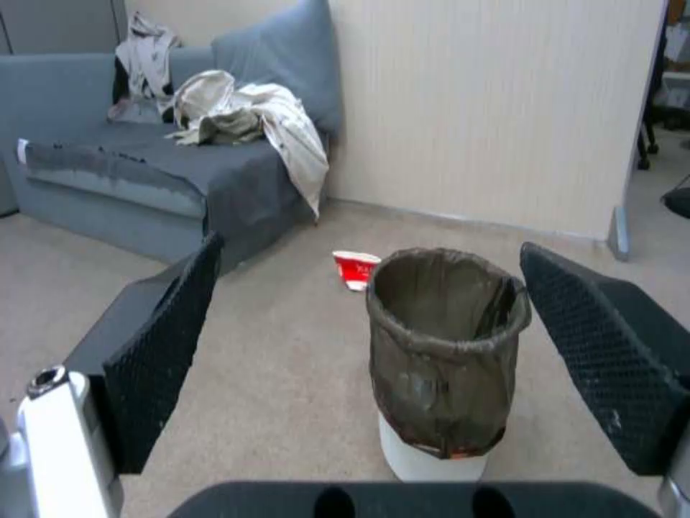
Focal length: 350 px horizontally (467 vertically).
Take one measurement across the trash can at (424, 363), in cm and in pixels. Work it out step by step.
Actual size ≈ 21.4 cm
Edges: (369, 364), (515, 363)
Apparent size = √((515 − 369)² + (364 − 363)²) = 146 px
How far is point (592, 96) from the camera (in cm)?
120.7
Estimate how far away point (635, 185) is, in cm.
176.6
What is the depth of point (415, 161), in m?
1.524
